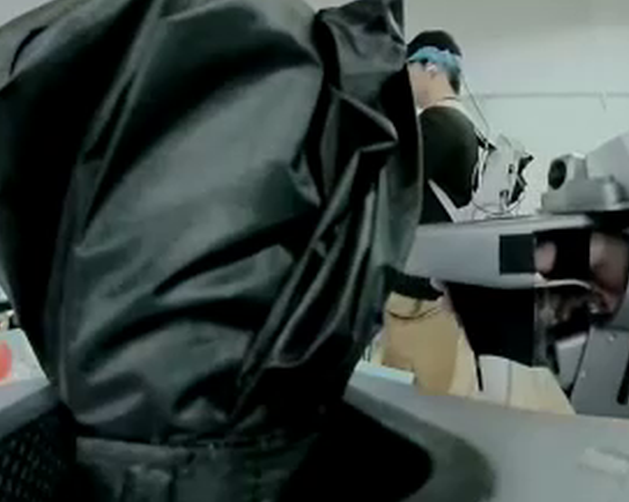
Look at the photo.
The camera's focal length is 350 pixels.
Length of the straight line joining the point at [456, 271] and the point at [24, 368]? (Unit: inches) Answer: About 28.2 inches.
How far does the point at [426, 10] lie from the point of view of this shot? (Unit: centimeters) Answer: 324.0 centimeters.
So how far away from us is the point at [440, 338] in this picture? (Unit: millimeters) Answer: The camera is 1068 millimeters from the point at [440, 338].
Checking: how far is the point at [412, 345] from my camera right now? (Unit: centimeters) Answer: Depth: 108.5 centimeters.
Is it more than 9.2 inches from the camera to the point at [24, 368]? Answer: yes
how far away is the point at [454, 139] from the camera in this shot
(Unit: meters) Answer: Roughly 0.967 meters.
